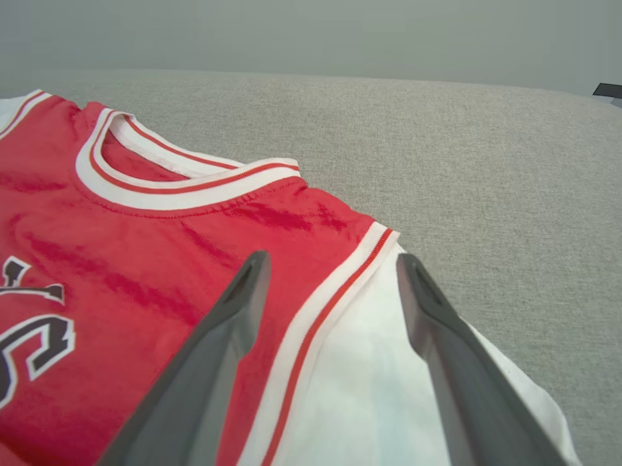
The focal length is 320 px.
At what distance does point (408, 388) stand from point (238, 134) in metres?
0.205

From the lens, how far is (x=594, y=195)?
0.209 meters

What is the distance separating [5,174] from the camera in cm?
20.7

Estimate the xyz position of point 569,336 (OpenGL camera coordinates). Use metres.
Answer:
(0.126, -0.051, -0.148)

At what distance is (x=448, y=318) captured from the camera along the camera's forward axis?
0.079 m

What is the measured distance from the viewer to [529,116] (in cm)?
27.4

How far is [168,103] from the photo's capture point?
0.920 feet

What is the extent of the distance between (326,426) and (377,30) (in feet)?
1.664

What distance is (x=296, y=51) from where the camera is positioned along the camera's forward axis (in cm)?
49.8

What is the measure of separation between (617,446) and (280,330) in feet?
0.486

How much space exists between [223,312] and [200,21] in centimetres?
56.0

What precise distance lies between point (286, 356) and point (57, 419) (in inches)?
3.52

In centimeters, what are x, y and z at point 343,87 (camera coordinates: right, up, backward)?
(3.3, 14.5, -31.3)

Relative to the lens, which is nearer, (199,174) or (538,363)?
(538,363)

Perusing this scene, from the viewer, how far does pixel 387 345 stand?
0.142 meters

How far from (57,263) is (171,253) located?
0.059 m

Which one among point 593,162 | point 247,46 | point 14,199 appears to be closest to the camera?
point 14,199

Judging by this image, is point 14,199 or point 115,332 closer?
point 115,332

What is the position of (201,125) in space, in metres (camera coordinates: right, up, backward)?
(-0.087, 0.086, -0.255)

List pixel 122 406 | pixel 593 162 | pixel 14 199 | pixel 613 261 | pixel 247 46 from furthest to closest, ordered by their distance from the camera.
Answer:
pixel 247 46
pixel 593 162
pixel 14 199
pixel 613 261
pixel 122 406

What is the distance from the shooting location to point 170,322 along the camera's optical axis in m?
0.150

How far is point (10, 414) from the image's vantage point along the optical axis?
0.119 m

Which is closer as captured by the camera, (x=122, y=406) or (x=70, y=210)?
(x=122, y=406)
